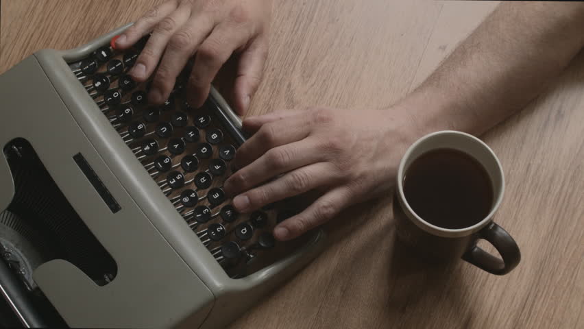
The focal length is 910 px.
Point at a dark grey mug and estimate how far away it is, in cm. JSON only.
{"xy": [460, 236], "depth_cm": 69.1}
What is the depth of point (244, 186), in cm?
76.0
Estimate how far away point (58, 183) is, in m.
0.713
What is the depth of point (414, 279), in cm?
77.8
